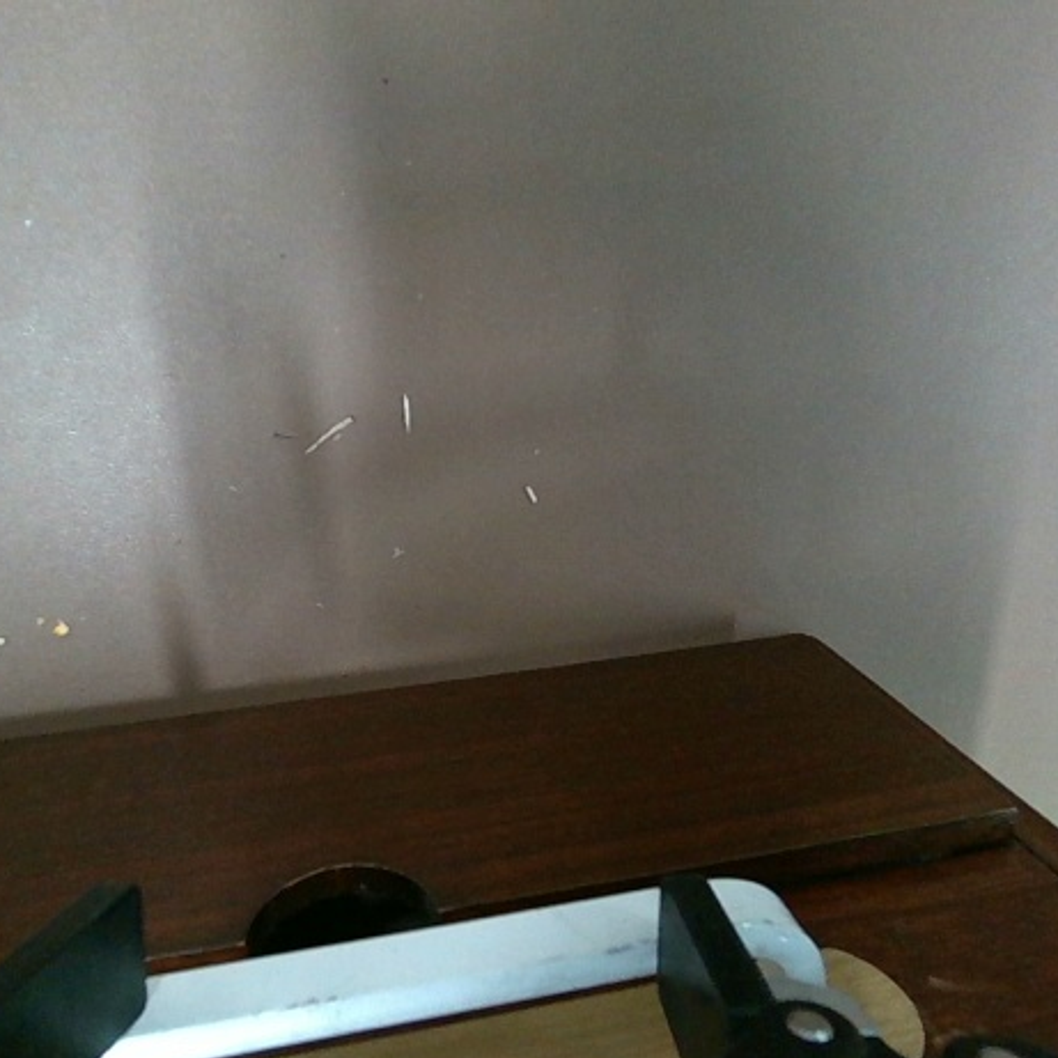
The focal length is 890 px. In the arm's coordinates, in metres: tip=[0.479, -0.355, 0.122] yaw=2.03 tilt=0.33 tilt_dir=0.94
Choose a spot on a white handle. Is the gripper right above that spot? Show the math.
White handle: pixel (446, 967)
Where the gripper would land: (396, 897)
Error right in the image: about 0.006 m
Error up in the image: about 0.003 m
Image right, in the arm's axes = (cos(yaw), sin(yaw)) = (cos(2.03), sin(2.03)) = (-0.443, 0.896)
Image up, in the arm's axes = (-sin(yaw), cos(yaw)) = (-0.896, -0.443)
Move = error right * image right + error up * image up = 0.006 * (-0.443, 0.896) + 0.003 * (-0.896, -0.443) = (-0.005, 0.004) m
New position = tip + move = (0.479, -0.355) + (-0.005, 0.004) = (0.474, -0.351) m
Distance to move = sqrt((-0.005)^2 + 0.004^2) = 0.006 m
Lined up (within 0.02 m)? 0.006 < 0.02, so yes
